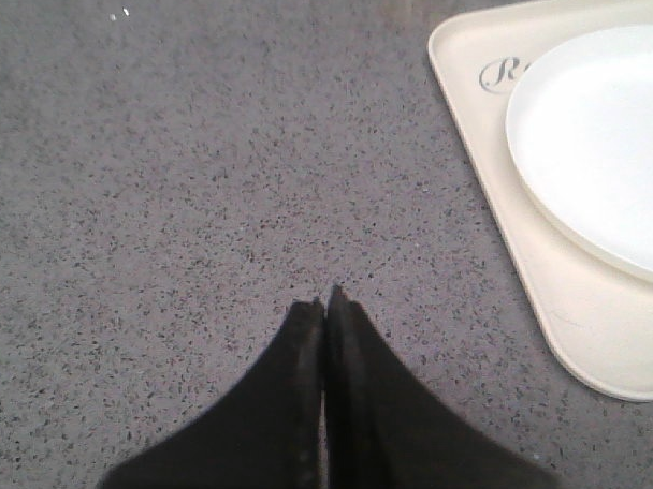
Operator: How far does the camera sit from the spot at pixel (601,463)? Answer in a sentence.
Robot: Measured from the camera, the spot at pixel (601,463) is 21.3 cm away.
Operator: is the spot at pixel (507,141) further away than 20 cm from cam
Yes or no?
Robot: yes
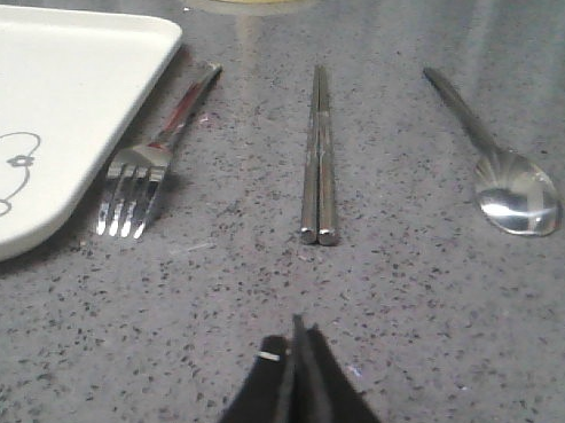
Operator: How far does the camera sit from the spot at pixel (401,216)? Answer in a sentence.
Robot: Measured from the camera, the spot at pixel (401,216) is 24.0 cm away.
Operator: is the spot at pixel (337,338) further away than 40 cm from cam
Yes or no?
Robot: no
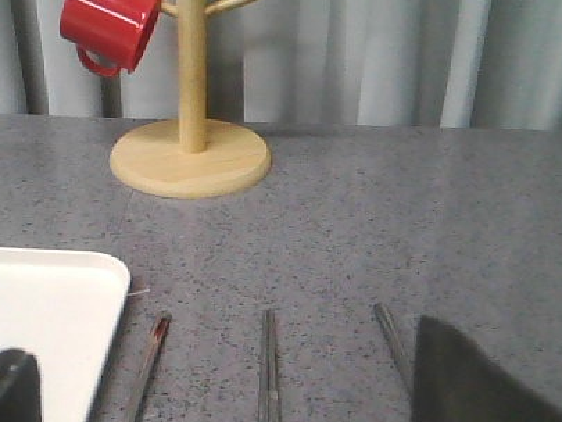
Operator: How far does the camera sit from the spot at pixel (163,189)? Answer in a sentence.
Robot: Measured from the camera, the spot at pixel (163,189) is 56.7 cm away.
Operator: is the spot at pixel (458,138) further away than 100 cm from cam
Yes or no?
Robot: no
